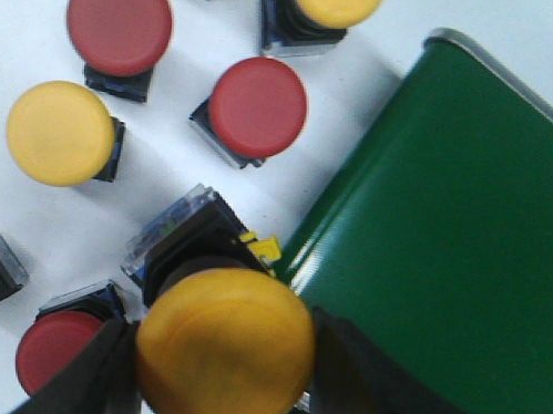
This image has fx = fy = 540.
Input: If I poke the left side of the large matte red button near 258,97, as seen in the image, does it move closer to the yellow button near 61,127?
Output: no
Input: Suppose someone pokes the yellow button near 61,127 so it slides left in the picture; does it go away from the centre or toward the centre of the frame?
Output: away from the centre
